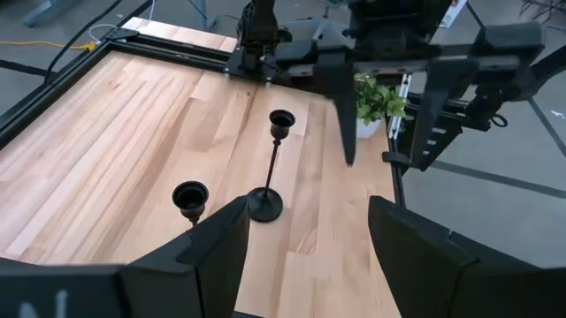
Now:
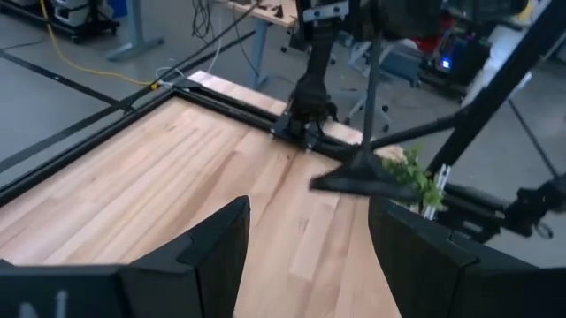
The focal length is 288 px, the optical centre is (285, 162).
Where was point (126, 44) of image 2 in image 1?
[44, 3]
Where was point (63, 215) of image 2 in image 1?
[18, 196]
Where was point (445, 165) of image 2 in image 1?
[406, 75]
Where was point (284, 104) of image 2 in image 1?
[234, 40]
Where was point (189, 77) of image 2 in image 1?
[123, 26]
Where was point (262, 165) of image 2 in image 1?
[222, 107]
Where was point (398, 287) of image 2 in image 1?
on the gripper
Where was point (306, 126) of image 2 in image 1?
[261, 59]
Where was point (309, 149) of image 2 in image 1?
[268, 82]
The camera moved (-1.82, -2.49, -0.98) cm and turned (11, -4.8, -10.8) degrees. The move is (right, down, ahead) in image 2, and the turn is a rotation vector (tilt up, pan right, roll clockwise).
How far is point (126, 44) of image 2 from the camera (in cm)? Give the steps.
In image 1: (44, 3)
Lens distortion: small
Without the rotation = (44, 3) rotated by (-11, 4.8, 10.8) degrees = (125, 42)
Shift in y = 42 - 44 = -2 px, too small to triangulate
Depth by eye ~ 280.8 cm
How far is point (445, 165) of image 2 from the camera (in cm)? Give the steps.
In image 1: (406, 75)
Lens distortion: small
Without the rotation = (406, 75) rotated by (-11, 4.8, 10.8) degrees = (440, 156)
Shift in y = 156 - 165 = -9 px, too small to triangulate
Depth by eye ~ 67.8 cm
